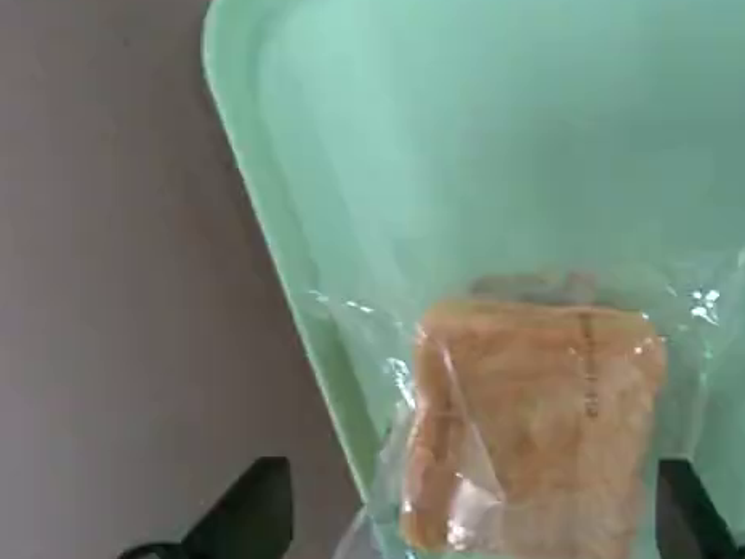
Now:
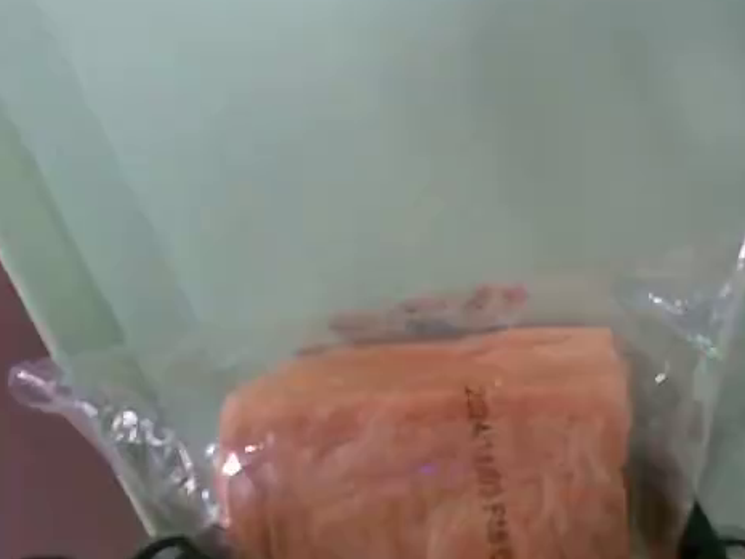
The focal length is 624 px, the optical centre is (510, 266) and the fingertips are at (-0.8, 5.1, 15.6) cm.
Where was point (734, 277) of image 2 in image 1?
[730, 280]
